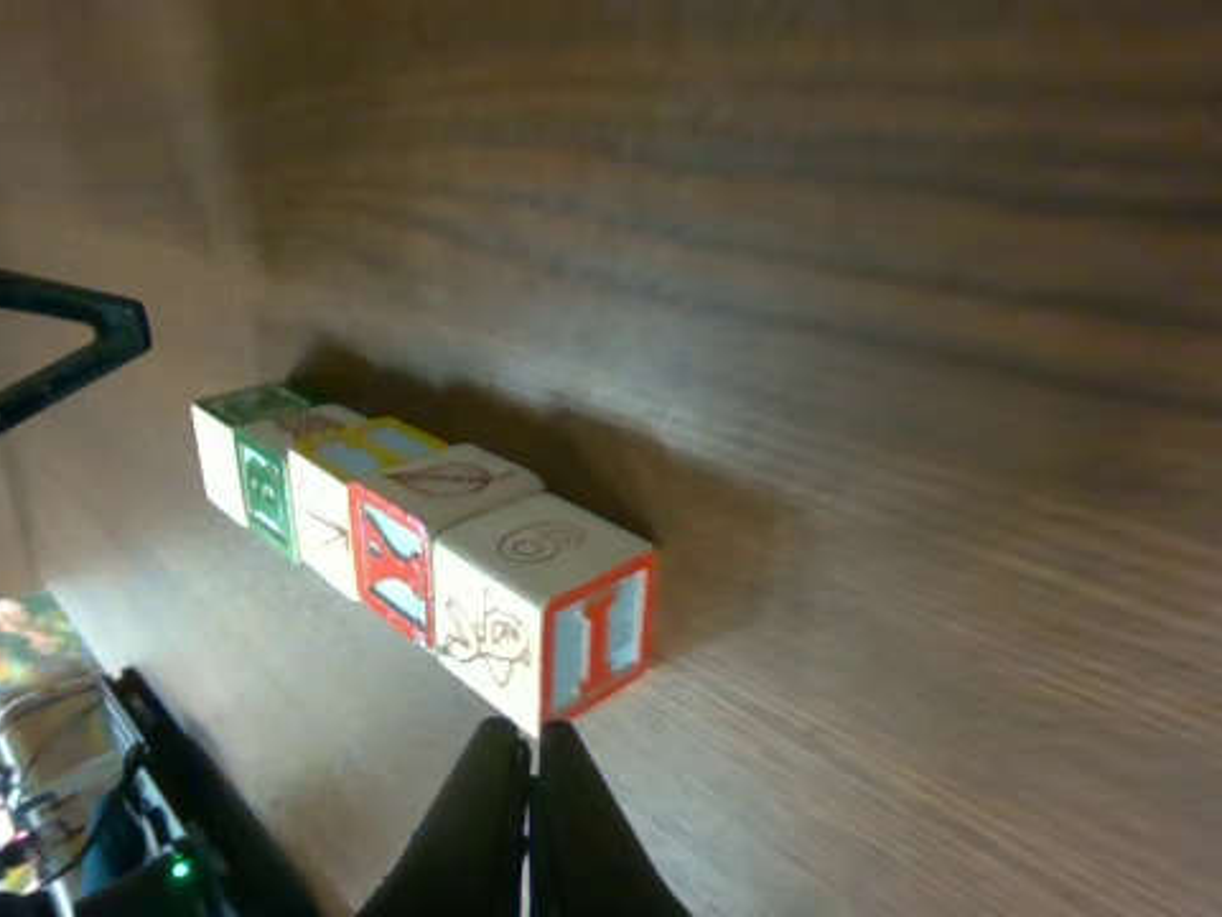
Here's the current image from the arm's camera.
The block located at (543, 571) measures 46 millimetres across.
